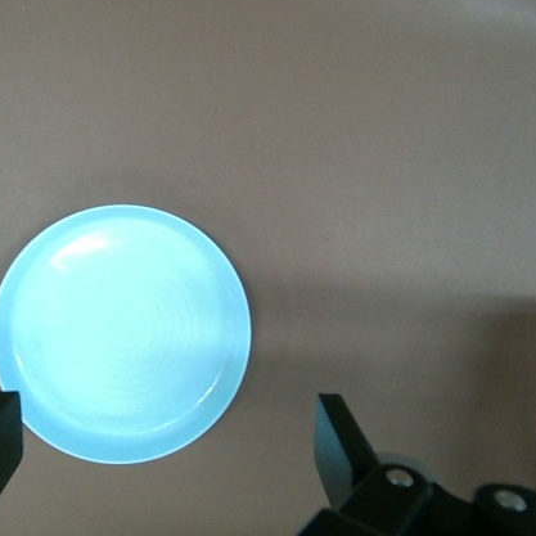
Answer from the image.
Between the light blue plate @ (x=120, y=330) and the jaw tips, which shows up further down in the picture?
The jaw tips are further down in the picture.

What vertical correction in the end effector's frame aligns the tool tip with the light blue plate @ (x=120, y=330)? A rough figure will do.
You'd move 3 centimetres down.

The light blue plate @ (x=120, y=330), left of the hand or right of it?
Easy: left.

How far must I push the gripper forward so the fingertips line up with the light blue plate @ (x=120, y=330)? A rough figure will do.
Roughly 20 centimetres ahead of the tips.

